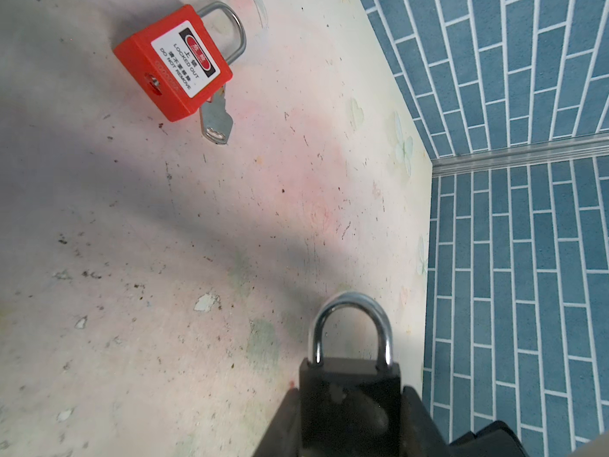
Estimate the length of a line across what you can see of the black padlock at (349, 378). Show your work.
True size ≈ 3.1 cm
Edges: (299, 379), (400, 378)
Apparent size = √((400 − 299)² + (379 − 378)²) = 101 px
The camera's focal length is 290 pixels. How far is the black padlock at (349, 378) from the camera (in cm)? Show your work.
Depth = focal length × true size ÷ apparent size = 290 × 3.1 ÷ 101 = 8.9 cm
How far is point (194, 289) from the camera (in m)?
0.179
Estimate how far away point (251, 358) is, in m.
0.215
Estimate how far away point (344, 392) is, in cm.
8.6
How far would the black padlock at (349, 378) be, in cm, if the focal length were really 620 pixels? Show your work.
Depth = focal length × true size ÷ apparent size = 620 × 3.1 ÷ 101 = 19.0 cm
